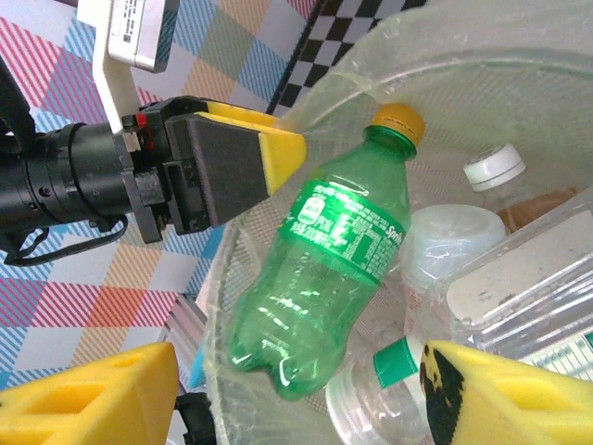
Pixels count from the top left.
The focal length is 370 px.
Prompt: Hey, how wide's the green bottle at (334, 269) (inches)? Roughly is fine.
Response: 2 in

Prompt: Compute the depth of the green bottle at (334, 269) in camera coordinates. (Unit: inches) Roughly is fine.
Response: 7 in

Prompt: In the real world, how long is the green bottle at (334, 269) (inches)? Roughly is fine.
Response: 6 in

